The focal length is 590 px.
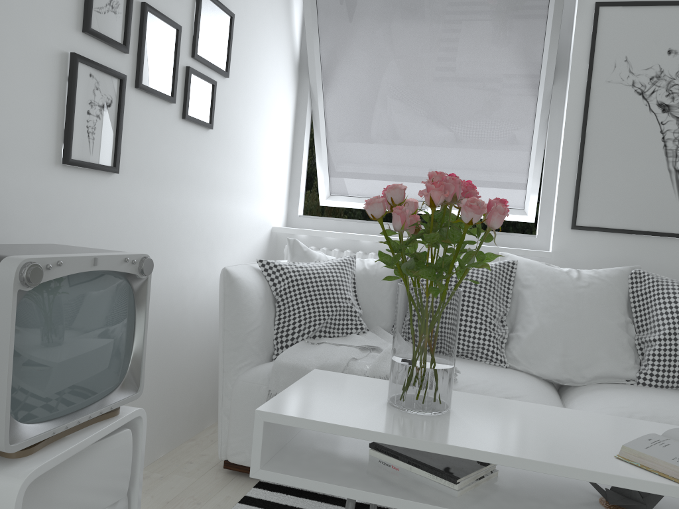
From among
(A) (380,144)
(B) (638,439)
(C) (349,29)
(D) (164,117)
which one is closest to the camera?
(B) (638,439)

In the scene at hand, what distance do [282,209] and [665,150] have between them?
1916 mm

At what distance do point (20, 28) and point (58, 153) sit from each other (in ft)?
1.07

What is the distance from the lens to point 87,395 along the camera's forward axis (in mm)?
1252

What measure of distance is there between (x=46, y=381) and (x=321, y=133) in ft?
8.38

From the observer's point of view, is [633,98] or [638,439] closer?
[638,439]

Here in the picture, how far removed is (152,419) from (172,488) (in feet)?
0.91

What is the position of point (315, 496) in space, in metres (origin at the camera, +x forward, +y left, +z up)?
(2.06, 0.08, -0.85)

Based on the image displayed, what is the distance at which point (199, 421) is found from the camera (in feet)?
8.41

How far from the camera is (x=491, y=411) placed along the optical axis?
1516mm

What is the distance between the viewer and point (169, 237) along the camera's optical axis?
2188mm

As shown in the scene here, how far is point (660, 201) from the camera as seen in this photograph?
8.90ft

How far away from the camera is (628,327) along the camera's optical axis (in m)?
2.36

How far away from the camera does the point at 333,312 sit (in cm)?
241

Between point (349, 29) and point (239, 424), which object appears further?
point (349, 29)

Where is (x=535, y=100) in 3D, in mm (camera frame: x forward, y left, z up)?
(3049, -1016, 799)

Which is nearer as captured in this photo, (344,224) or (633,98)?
(633,98)

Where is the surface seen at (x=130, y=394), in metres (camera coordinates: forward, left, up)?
(1.38, 0.49, -0.33)

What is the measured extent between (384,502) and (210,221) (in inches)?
59.9

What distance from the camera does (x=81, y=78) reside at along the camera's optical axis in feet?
5.42

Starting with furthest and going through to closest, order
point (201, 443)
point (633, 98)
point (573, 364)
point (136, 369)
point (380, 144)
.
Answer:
1. point (380, 144)
2. point (633, 98)
3. point (201, 443)
4. point (573, 364)
5. point (136, 369)

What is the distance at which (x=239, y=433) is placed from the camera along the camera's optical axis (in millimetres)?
2133

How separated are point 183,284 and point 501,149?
6.22ft
